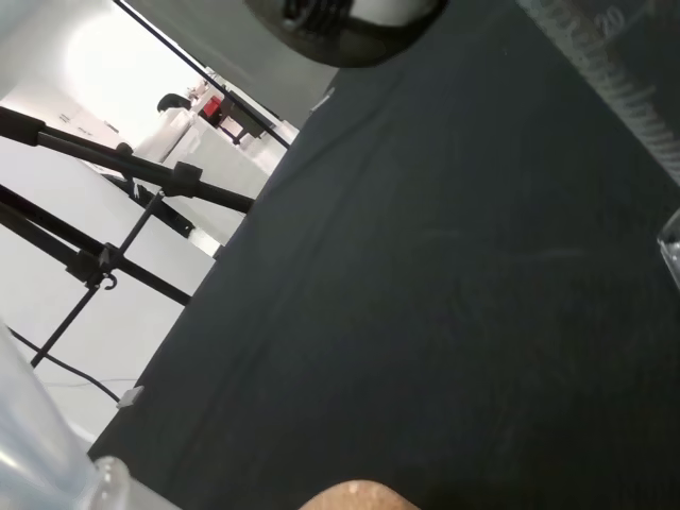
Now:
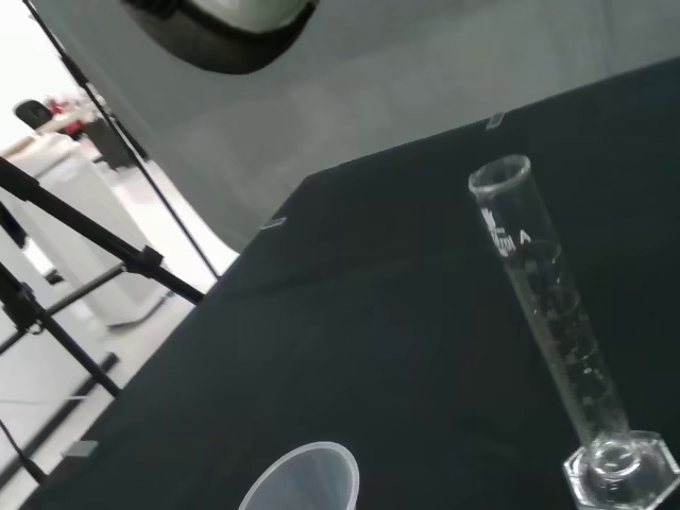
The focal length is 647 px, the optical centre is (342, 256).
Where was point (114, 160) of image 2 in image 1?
[253, 131]
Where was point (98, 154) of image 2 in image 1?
[241, 128]
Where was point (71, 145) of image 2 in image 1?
[188, 115]
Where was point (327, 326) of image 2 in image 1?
[353, 180]
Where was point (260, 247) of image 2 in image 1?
[308, 128]
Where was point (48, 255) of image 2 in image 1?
[201, 227]
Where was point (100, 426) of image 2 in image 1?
[151, 367]
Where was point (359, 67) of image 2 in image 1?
out of view
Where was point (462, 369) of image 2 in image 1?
[501, 160]
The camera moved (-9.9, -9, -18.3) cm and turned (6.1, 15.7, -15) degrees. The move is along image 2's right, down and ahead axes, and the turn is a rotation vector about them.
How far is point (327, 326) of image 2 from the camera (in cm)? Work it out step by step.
In image 1: (353, 180)
Lens distortion: small
With the camera's turn undone = (353, 180) rotated by (-6.1, -15.7, 15) degrees = (185, 230)
Parallax in x = 185 - 327 = -142 px
Pixels from centre = 185 - 342 = -157 px
Depth = (focal length × move right - pixels from centre × move ahead) / parallax = (647 × (-9.9) - (-157) × (-18.3)) / (-142) = (-6405.3 - 2873.1) / (-142) = -9278.4 / (-142) = 65.3 cm
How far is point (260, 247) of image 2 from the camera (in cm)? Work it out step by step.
In image 1: (308, 128)
Lens distortion: small
With the camera's turn undone = (308, 128) rotated by (-6.1, -15.7, 15) degrees = (154, 166)
Parallax in x = 154 - 260 = -106 px
Pixels from centre = 154 - 342 = -188 px
Depth = (focal length × move right - pixels from centre × move ahead) / parallax = (647 × (-9.9) - (-188) × (-18.3)) / (-106) = (-6405.3 - 3440.4) / (-106) = -9845.7 / (-106) = 92.9 cm
